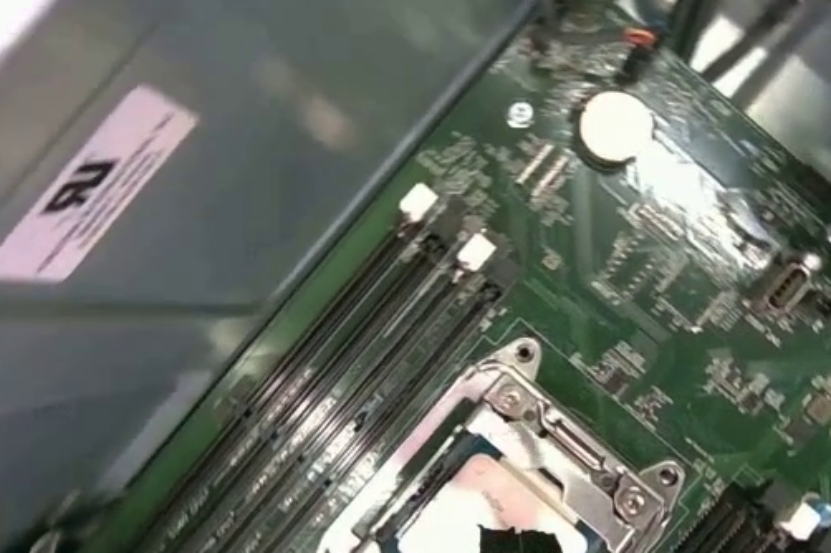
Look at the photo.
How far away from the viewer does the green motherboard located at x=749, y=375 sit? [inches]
7.6 inches.
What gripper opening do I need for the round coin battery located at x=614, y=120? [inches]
0.9 inches.
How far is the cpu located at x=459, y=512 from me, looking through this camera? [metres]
0.186 metres.
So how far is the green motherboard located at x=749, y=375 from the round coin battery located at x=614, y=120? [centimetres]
8.5 centimetres.
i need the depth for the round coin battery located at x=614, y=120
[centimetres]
18.8 centimetres.
